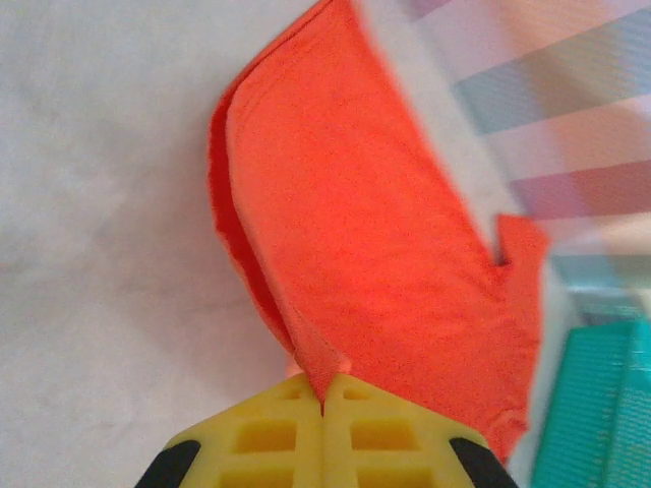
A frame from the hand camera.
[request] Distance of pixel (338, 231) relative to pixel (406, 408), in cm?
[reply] 29.8 cm.
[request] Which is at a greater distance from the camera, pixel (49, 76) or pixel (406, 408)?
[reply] Pixel (49, 76).
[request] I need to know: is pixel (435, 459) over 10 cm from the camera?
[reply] No.
